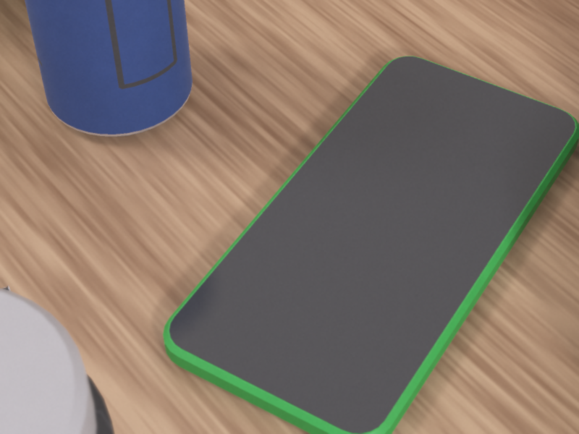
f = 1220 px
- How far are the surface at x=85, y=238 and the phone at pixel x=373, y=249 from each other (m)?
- 0.095 m
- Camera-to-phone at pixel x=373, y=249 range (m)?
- 0.381 m
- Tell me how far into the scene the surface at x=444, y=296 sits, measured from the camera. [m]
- 0.368 m
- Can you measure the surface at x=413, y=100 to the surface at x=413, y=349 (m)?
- 0.108 m
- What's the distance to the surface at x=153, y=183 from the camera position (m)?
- 0.414 m
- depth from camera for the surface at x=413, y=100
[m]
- 0.428 m
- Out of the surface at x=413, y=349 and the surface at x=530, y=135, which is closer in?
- the surface at x=413, y=349
